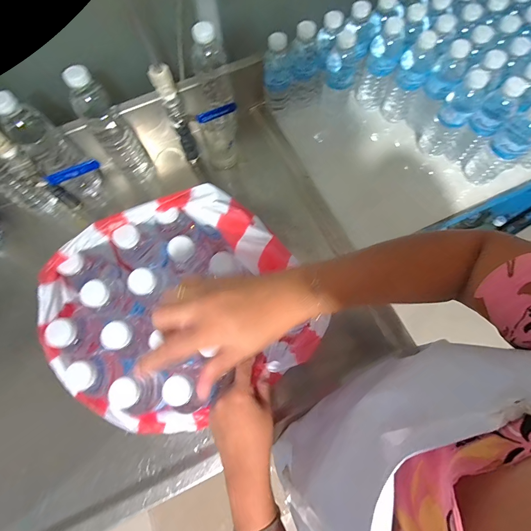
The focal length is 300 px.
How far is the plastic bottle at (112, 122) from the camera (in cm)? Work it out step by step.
Edge pixels: (65, 68), (146, 178)
Real size ≈ 23.9 cm
Apparent size = sqrt((146 - 65)^2 + (178 - 68)^2) = 137 px
Depth = focal length * real size / apparent size = 300 * 23.9 / 137 = 52.3 cm
